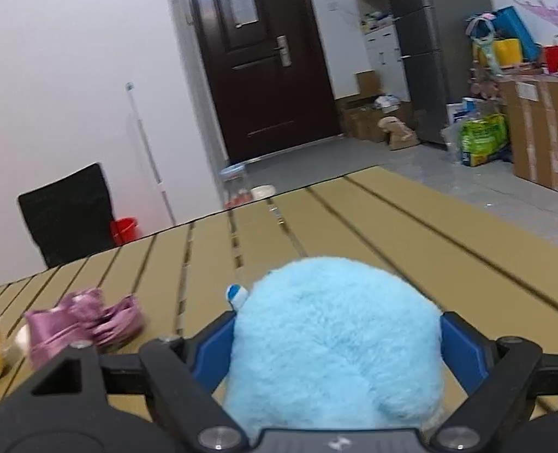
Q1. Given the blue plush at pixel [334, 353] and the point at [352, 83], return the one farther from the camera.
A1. The point at [352, 83].

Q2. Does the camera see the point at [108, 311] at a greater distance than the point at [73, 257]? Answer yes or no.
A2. No.

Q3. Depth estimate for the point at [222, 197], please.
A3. 1.86 meters.

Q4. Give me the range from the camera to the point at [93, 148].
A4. 1.65 meters.

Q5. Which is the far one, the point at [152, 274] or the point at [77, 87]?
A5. The point at [77, 87].

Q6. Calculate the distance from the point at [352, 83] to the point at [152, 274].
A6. 3.89 meters.

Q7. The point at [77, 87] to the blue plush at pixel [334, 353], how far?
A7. 1.84 meters.

